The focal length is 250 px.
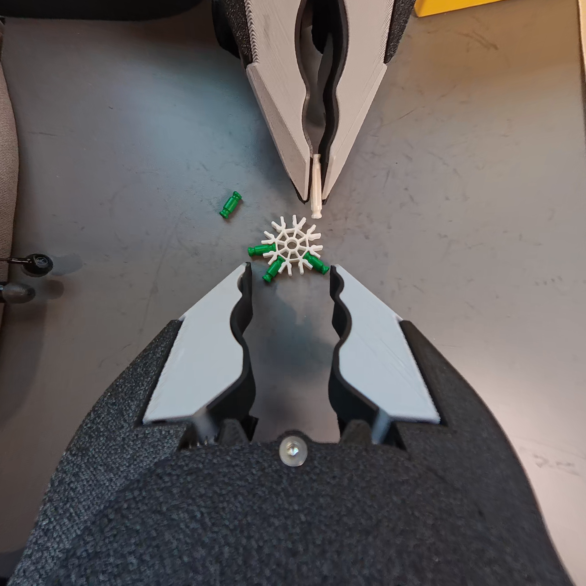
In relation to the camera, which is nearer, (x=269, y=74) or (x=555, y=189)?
(x=269, y=74)

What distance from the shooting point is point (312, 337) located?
0.154m

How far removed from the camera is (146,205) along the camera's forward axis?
0.530 feet

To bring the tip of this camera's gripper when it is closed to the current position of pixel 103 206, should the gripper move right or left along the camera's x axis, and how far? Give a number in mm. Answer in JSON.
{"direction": "left", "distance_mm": 125}

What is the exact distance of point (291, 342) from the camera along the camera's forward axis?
154mm

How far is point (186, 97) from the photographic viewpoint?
168 mm

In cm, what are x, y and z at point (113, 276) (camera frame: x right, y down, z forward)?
(-11.5, -1.1, 15.7)

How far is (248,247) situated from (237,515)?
5.35 inches

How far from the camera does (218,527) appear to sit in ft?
0.137

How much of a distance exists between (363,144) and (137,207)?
15.6 centimetres

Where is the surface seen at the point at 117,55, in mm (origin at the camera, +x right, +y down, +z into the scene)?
(-122, -165, 170)

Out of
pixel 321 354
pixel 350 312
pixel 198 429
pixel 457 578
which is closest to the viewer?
pixel 457 578

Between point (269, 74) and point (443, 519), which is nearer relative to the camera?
point (443, 519)

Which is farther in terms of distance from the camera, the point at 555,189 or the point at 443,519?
the point at 555,189

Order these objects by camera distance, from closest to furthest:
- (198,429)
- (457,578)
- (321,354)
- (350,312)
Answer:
(457,578)
(198,429)
(350,312)
(321,354)

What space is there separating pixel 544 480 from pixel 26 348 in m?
0.323

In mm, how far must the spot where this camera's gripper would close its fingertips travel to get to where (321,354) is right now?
55

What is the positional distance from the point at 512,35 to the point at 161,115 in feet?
0.816

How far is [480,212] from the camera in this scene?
0.160m

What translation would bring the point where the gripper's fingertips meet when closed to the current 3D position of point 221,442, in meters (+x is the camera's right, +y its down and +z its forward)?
(-0.017, 0.049, -0.096)

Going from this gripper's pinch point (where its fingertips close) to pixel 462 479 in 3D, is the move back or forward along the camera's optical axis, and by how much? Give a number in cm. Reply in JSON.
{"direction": "back", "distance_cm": 10.2}

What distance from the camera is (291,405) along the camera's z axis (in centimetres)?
15.0

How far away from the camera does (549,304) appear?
15.4 cm

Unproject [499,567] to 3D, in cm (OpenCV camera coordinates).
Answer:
(3.2, 4.3, 3.8)

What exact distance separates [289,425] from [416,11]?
0.952 ft

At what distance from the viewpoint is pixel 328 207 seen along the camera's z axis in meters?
0.161

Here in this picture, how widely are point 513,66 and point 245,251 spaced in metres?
0.223
